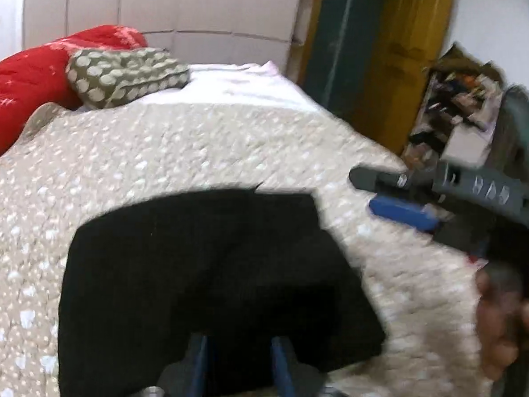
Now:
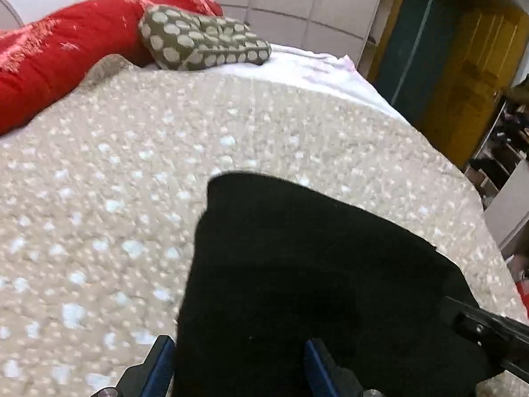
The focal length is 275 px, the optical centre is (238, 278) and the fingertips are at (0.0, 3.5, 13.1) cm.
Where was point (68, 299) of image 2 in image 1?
[23, 307]
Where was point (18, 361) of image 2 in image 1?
out of view
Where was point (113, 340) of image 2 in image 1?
[57, 330]
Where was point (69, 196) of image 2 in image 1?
[19, 233]
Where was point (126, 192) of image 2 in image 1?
[61, 222]
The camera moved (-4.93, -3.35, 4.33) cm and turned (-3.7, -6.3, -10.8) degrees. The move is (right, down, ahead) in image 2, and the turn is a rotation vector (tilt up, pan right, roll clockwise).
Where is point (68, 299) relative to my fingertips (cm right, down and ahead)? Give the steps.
In image 1: (23, 307)
Lens distortion: too large to triangulate
Depth by eye ≈ 15.7 cm
Right of the camera ≈ -11.2 cm
Down from the camera ≈ 1.4 cm
From the fingertips = (right, down, depth) − fingertips = (-11.2, 1.4, 15.7) − (0.0, 3.5, 13.1) = (-11.2, -2.1, 2.6) cm
Would the fingertips close on that exact spot? no
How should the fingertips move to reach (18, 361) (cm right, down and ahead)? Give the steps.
In image 1: out of view, so can't triangulate
Depth by eye ≈ 12.5 cm
Right of the camera ≈ -13.8 cm
Down from the camera ≈ 5.3 cm
From the fingertips = (right, down, depth) − fingertips = (-13.8, 5.3, 12.5) − (0.0, 3.5, 13.1) = (-13.8, 1.8, -0.6) cm
Would the fingertips close on that exact spot? no
